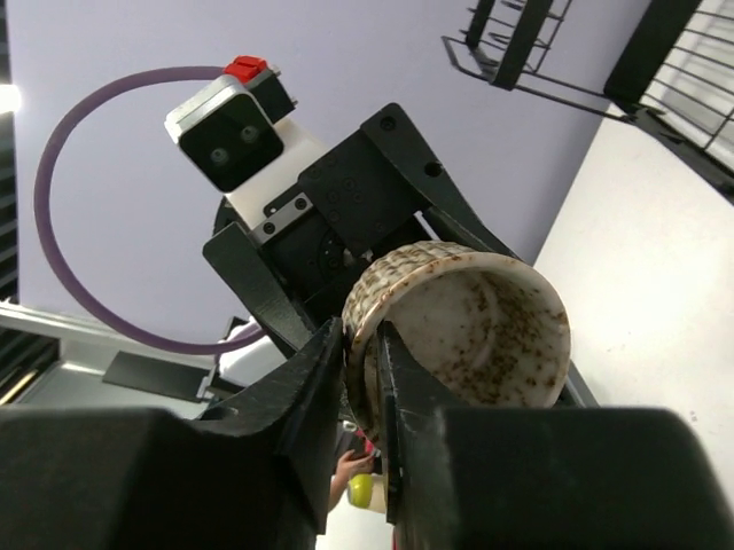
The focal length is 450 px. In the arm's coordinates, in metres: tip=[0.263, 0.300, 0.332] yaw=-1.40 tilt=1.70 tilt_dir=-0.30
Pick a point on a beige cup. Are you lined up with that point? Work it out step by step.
Beige cup: pixel (477, 315)
Spot straight below the gripper: (541, 374)
Error right in the picture ≈ 0.006 m, after correcting for the viewing angle (in raw pixels, the point is left of the landing spot)
Error up in the picture ≈ 0.022 m
Picture right, in the arm's axes = (cos(yaw), sin(yaw)) = (cos(-1.40), sin(-1.40)) = (0.170, -0.985)
Picture up, in the arm's axes = (-sin(yaw), cos(yaw)) = (0.985, 0.170)
Move = error right · picture right + error up · picture up = 0.006 · (0.170, -0.985) + 0.022 · (0.985, 0.170) = (0.023, -0.002) m
Goal = tip + move = (0.263, 0.300) + (0.023, -0.002) = (0.286, 0.298) m
Length of the move = √(0.023² + (-0.002)²) = 0.023 m
Lined up (within 0.02 m)? 0.023 ≥ 0.02, so no
